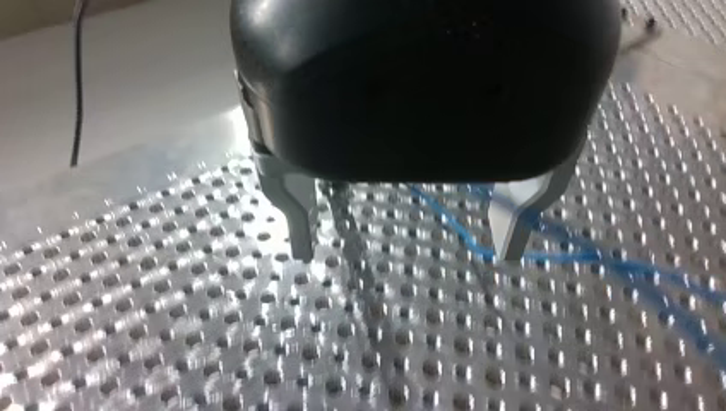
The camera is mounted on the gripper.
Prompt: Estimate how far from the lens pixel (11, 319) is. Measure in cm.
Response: 25.9 cm

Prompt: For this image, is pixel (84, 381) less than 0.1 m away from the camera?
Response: Nope

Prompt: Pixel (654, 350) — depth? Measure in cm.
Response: 24.7 cm

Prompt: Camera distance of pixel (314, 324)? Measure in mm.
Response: 257 mm

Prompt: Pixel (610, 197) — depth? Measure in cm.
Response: 32.3 cm

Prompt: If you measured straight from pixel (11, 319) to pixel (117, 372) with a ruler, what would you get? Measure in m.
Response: 0.069 m

